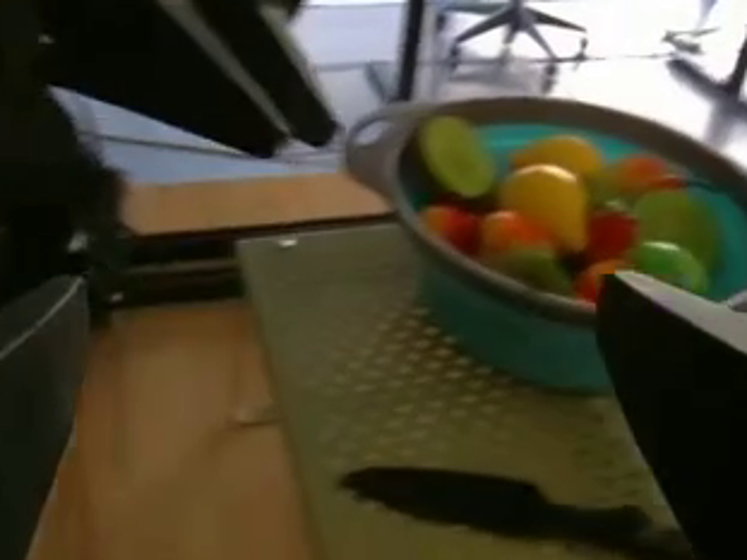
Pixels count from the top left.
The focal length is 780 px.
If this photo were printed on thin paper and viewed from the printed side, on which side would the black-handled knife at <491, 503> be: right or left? right
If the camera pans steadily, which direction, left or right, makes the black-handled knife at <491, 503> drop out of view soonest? left
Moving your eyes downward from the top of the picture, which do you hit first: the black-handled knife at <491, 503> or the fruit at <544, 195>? the fruit
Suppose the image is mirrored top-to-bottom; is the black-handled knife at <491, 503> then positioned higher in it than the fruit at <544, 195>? yes
